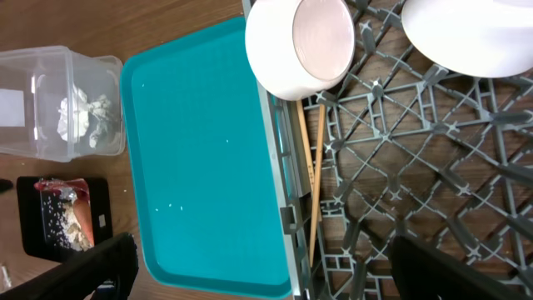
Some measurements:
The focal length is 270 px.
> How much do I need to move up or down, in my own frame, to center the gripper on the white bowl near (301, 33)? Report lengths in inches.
2.5 up
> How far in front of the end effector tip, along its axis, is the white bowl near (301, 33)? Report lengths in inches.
7.3
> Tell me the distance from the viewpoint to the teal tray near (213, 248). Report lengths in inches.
17.5
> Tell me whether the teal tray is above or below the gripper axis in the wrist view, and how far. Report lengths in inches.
10.4 down
